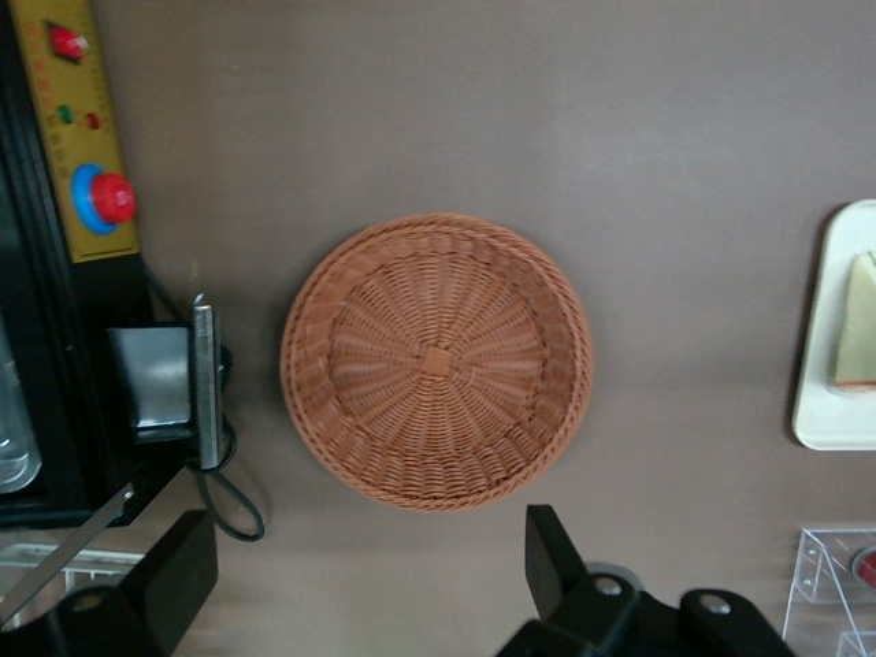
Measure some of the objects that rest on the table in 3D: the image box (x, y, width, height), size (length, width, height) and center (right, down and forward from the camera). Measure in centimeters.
round wicker basket: [281, 214, 312, 297], [28.4, 28.1, 5.7], [0.0, 3.6, 52.5] cm

